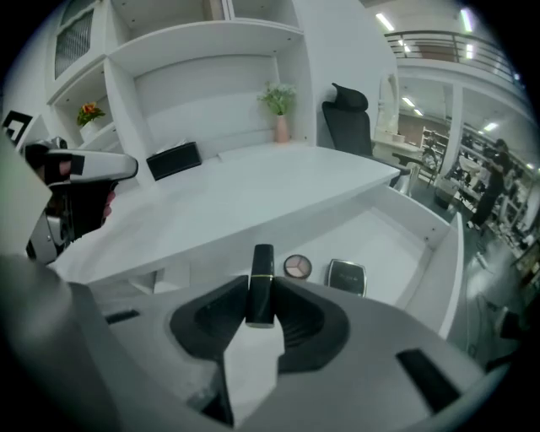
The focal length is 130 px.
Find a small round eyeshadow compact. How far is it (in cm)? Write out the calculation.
Position in the image: (298, 267)
Edges: (283, 264), (312, 268)
Size in pixels = √((312 − 283)² + (268 − 264)²) = 29 px
True size ≈ 4.9 cm
Distance = focal length × true size / size in pixels = 130 × 4.9 / 29 = 22.0 cm
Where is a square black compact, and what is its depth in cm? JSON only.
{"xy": [346, 276], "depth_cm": 17.4}
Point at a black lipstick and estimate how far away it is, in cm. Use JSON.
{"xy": [261, 283], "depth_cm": 10.7}
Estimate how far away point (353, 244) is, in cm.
24.1
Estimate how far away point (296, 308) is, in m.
0.078
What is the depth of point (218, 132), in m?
0.540
